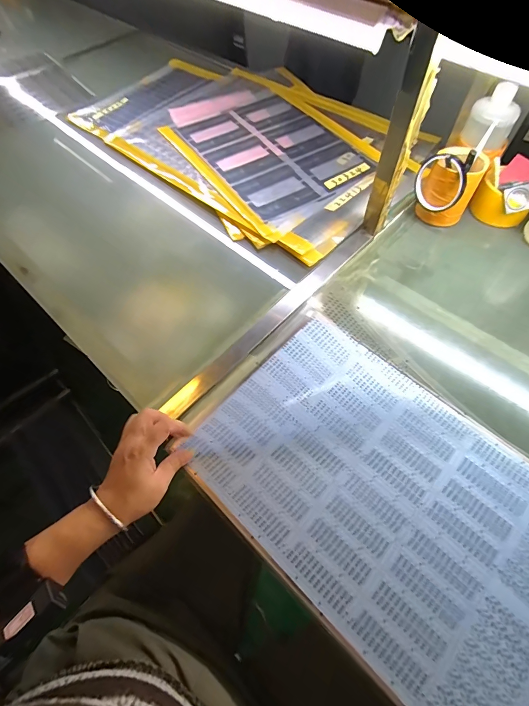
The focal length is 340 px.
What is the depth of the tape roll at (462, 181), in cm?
56.2
